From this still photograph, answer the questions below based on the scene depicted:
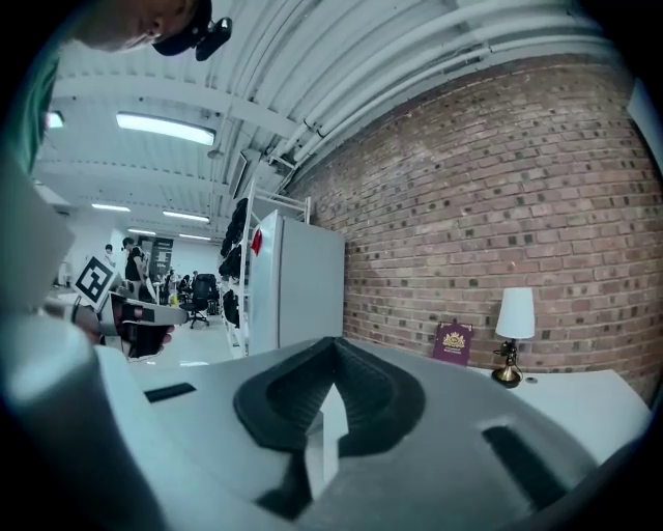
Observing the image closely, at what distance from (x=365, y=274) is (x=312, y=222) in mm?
892

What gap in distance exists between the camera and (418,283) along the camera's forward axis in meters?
0.79

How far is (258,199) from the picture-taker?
129.6 centimetres

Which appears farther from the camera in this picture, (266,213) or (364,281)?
(266,213)

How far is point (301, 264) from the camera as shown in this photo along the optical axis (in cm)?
89.8

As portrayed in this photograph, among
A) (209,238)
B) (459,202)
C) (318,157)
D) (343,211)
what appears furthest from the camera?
(209,238)

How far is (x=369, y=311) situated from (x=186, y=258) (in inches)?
202.34

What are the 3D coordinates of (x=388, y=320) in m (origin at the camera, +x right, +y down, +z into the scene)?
(0.344, 0.367, 0.893)

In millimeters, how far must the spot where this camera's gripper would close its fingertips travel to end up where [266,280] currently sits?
785

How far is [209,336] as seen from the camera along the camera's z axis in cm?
225.2

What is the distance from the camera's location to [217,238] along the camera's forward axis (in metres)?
4.01

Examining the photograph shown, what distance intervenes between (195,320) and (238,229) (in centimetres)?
295.4

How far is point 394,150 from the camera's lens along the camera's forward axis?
94.3 centimetres

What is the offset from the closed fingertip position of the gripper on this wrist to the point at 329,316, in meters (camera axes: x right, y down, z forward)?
(-0.012, 0.320, 0.903)

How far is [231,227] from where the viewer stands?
1428 mm

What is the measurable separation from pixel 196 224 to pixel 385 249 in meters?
5.15

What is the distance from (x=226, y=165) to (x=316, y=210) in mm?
1965

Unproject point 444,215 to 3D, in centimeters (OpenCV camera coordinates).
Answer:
(58.5, -23.9, 69.7)

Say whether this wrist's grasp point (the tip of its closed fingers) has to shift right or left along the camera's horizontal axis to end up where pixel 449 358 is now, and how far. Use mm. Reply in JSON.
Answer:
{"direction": "right", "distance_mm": 515}

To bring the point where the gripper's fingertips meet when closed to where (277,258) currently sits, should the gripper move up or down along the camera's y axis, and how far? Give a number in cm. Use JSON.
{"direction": "up", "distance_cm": 6.5}

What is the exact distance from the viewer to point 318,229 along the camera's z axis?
3.265ft

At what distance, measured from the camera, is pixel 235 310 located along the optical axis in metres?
1.08

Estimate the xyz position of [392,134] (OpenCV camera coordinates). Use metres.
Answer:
(0.451, -0.964, 0.956)

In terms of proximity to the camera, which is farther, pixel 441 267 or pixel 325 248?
pixel 325 248

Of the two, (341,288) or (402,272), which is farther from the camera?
(341,288)

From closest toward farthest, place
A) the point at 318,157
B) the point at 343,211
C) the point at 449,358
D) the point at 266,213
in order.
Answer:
the point at 449,358
the point at 343,211
the point at 266,213
the point at 318,157

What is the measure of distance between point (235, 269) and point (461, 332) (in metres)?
1.49
